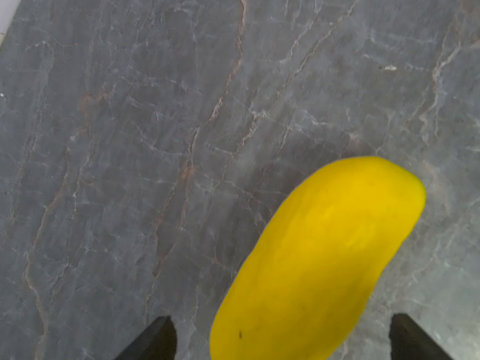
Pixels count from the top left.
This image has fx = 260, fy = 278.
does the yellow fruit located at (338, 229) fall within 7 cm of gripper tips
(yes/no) yes
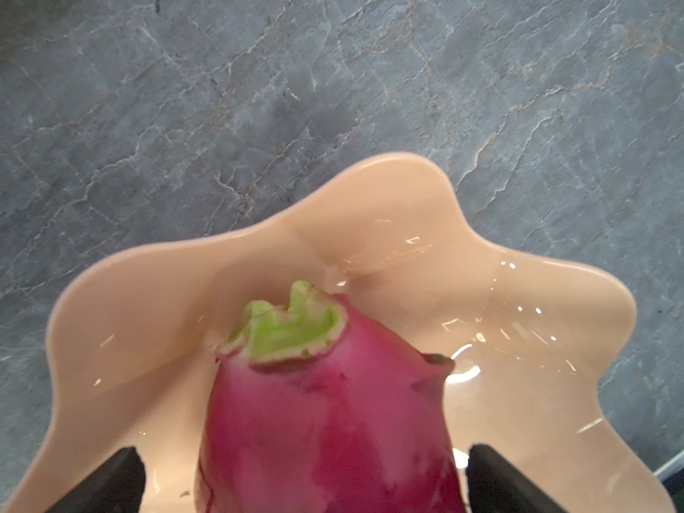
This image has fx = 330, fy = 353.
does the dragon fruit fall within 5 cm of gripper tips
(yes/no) yes
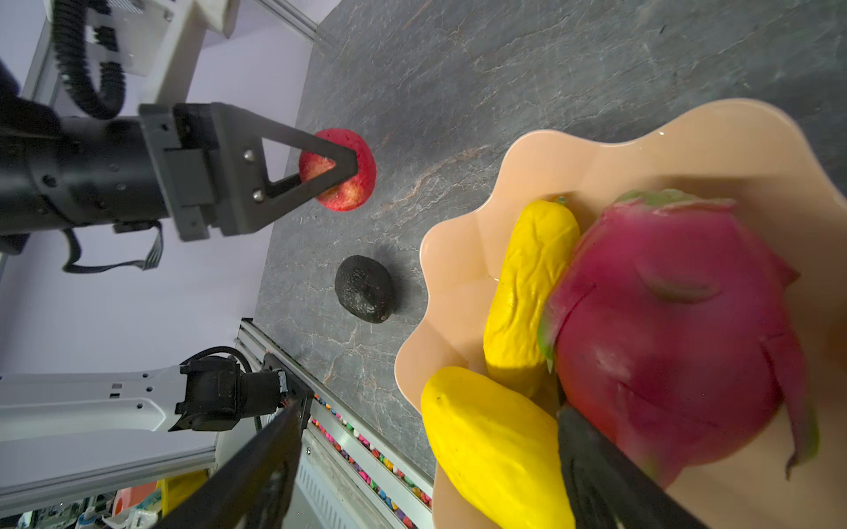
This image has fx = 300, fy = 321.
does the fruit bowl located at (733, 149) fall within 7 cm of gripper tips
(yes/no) no
